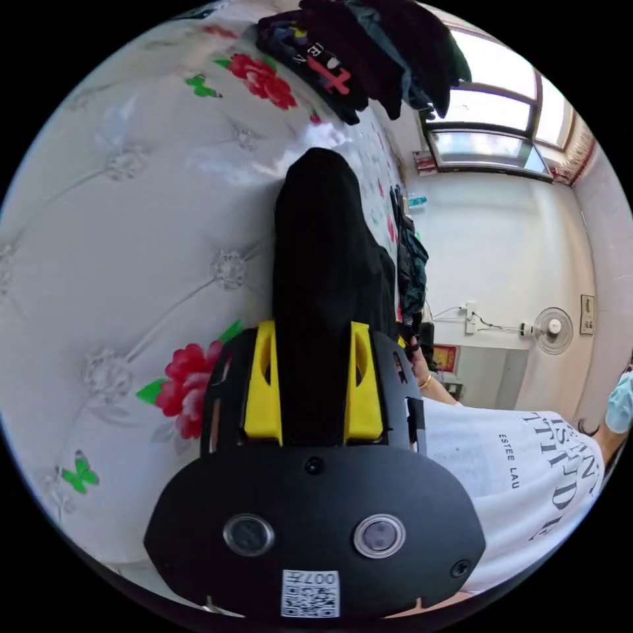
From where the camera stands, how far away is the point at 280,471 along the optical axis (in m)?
0.04

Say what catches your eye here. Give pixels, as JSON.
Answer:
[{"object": "black long pants", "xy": [323, 264]}, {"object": "white printed shirt", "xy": [521, 475]}]

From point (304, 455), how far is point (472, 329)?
2586mm

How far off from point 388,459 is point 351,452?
0.01 m

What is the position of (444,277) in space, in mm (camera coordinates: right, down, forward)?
(1562, -561, 1956)

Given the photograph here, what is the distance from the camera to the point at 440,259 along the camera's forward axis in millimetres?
1960

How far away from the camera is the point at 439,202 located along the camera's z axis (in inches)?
71.54

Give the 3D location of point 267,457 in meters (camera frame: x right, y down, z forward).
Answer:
(-0.016, 0.042, 0.047)

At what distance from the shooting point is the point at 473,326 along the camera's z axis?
5.898ft

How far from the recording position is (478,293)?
5.623ft

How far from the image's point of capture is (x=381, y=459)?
1.85 inches

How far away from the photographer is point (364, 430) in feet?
0.20

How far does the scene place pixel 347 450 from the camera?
50 millimetres
